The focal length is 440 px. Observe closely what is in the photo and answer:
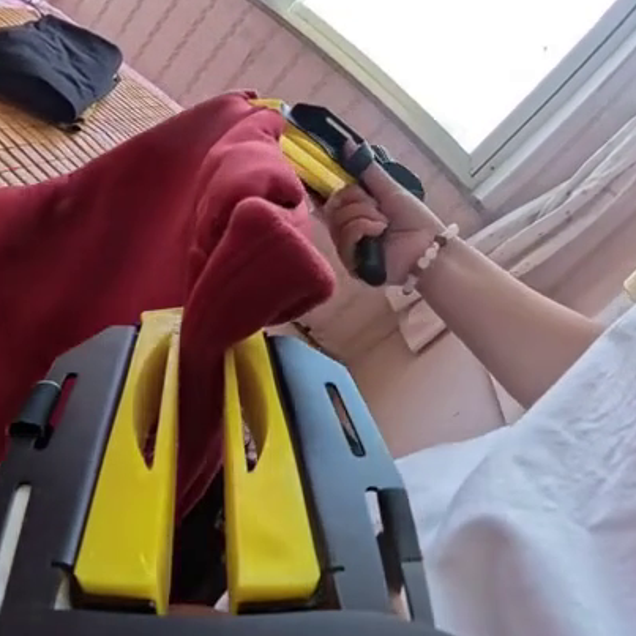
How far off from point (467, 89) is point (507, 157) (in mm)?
300

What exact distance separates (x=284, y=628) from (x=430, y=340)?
153.8cm

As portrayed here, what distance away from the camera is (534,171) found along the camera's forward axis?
153.8cm

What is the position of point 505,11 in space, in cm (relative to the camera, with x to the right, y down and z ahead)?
(79.0, -114.8, 143.3)

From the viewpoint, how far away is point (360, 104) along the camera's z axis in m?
1.528

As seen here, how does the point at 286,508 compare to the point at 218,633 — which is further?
the point at 286,508

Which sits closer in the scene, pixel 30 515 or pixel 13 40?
pixel 30 515

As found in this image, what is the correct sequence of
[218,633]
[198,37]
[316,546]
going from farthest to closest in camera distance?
[198,37] → [316,546] → [218,633]

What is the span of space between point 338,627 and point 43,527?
1.88 inches

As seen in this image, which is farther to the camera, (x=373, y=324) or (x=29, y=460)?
(x=373, y=324)

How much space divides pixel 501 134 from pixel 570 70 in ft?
1.338

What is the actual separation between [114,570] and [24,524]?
1.7 cm

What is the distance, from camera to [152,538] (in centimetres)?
6.2

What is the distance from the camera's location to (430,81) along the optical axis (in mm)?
1589

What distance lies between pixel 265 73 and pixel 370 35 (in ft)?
1.458

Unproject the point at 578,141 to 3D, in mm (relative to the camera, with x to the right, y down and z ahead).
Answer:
(999, -631, 1467)

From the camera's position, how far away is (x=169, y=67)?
147.6cm

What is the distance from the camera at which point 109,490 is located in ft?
0.220

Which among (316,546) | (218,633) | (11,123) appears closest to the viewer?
(218,633)

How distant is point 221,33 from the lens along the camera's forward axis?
4.670 ft

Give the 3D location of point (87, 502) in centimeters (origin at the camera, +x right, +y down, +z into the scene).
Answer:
(-3.7, 3.2, 6.4)

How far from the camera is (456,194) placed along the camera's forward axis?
1.652 meters

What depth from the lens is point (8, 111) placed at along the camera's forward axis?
19.51 inches
